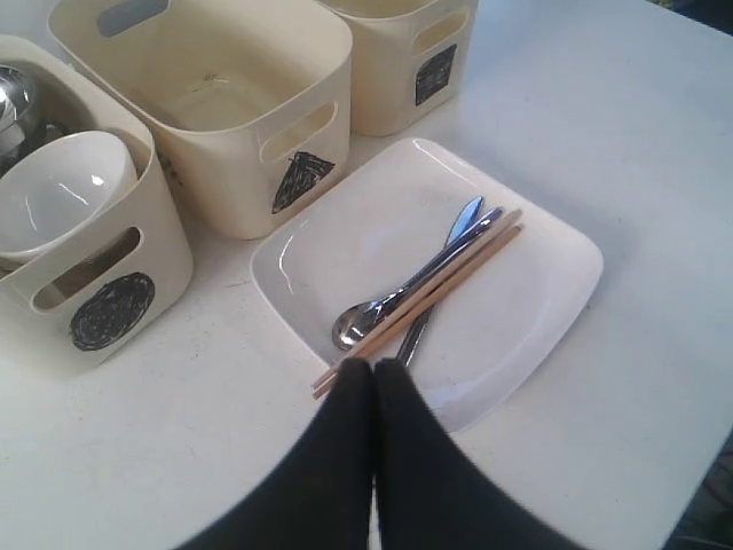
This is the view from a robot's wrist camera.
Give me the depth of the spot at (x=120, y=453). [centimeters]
40.6 centimetres
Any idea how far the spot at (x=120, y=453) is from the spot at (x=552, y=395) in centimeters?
31.5 centimetres
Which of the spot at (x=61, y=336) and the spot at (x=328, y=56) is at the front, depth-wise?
the spot at (x=61, y=336)
